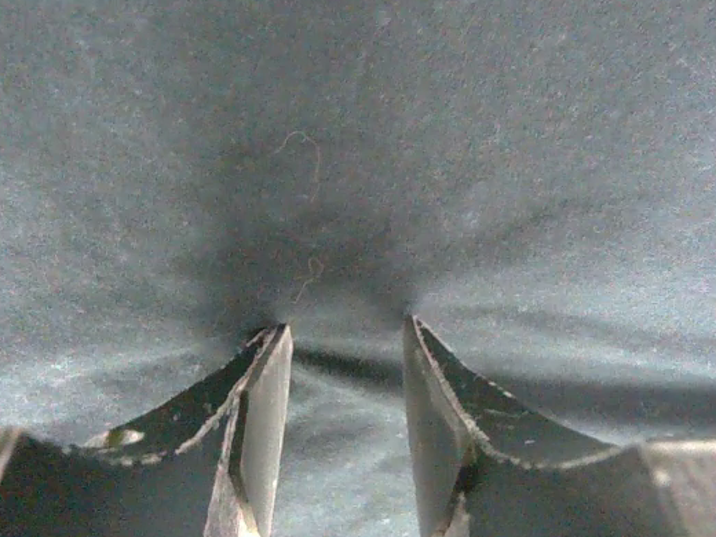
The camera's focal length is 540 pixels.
Query: Say the depth of the point at (299, 492). Report lengths in mm. Format: JSON
Result: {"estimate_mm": 202}
Query: Could you estimate how far the point at (322, 61) is from the camera? Report lengths in mm. Format: JSON
Result: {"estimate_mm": 99}
Query: Is the camera more than 210 millimeters away from the point at (350, 46)? Format: JSON
Result: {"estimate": false}
